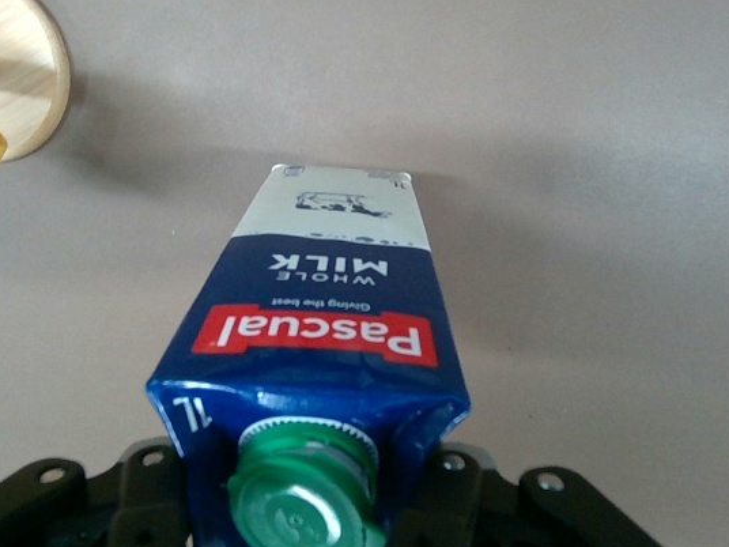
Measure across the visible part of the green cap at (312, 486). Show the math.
True size ≈ 3.0 cm
Endpoints: (229, 486), (374, 486)
Apparent size = 374 - 229 = 145 px
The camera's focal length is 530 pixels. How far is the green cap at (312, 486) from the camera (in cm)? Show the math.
Depth = focal length × true size / apparent size = 530 × 3.0 / 145 = 11.0 cm
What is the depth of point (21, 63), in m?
0.36
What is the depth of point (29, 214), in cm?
39.3
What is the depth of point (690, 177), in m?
0.37
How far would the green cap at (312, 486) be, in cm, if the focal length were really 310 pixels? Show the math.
Depth = focal length × true size / apparent size = 310 × 3.0 / 145 = 6.4 cm
